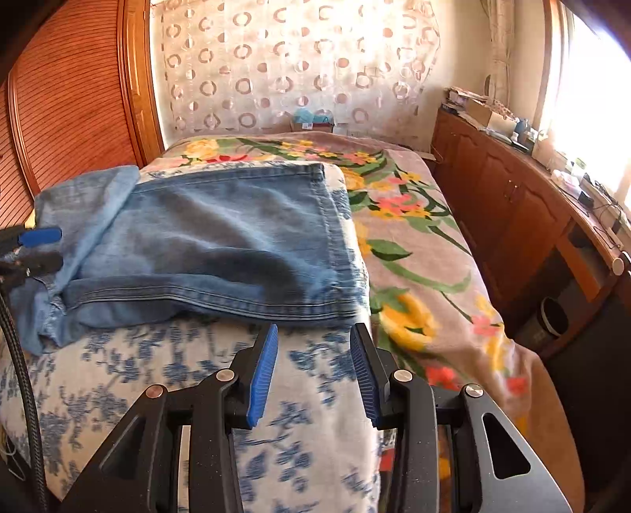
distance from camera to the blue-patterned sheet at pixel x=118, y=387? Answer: 118 millimeters
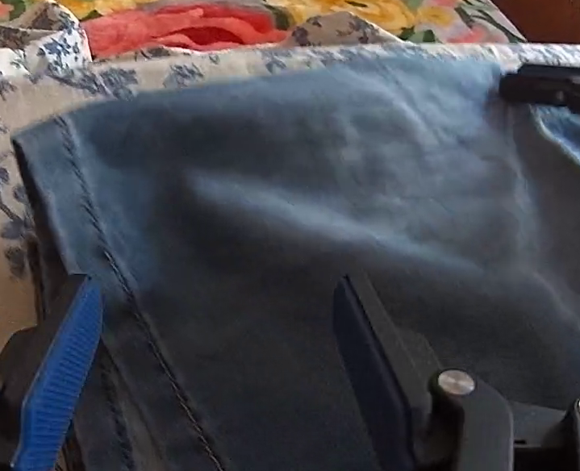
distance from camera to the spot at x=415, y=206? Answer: 179 millimeters
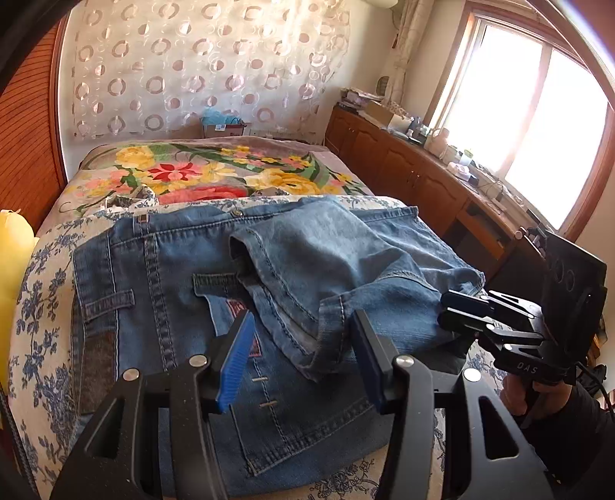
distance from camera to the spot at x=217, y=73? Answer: 1278 millimeters
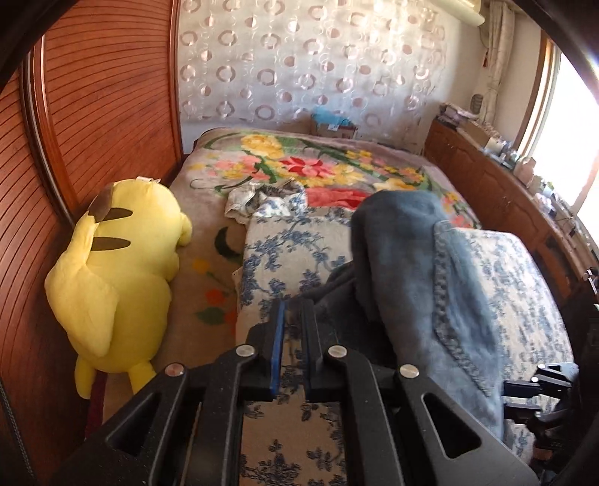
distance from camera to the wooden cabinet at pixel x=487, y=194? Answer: 1215 millimeters
